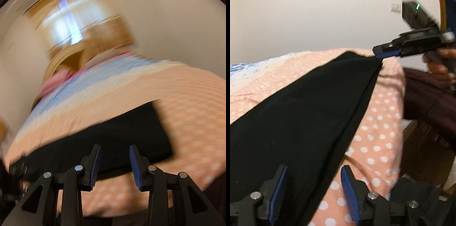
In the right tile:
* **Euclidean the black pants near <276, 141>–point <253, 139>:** 3 centimetres
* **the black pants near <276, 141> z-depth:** 14 centimetres
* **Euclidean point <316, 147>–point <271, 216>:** 10 centimetres
